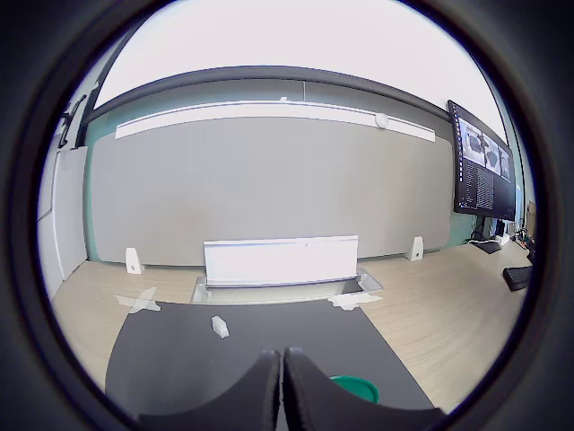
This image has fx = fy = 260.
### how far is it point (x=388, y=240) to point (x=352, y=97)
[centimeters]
33.8 cm.

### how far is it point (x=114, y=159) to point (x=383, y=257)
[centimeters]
69.5 cm.

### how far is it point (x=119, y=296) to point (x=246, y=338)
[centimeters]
27.3 cm.

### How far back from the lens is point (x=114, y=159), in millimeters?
388 mm.

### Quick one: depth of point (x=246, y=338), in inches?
12.1 in.

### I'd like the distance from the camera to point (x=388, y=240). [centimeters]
55.4 cm.

